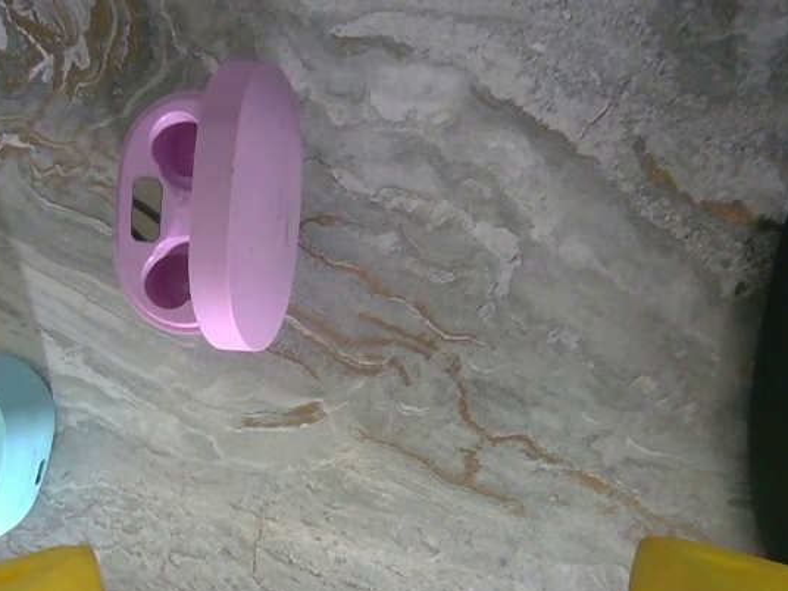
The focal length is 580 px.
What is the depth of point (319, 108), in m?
0.15
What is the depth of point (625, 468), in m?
0.14
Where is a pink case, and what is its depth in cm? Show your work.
Location: (222, 150)
Opposite edges: (199, 332), (218, 71)
Span in the image = sqrt((218 - 199)**2 + (332 - 71)**2) = 262 px
Real span ~ 4.9 cm
Distance from the camera = focal length * real span / span in the image = 580 * 4.9 / 262 = 10.8 cm
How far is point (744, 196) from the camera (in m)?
0.13
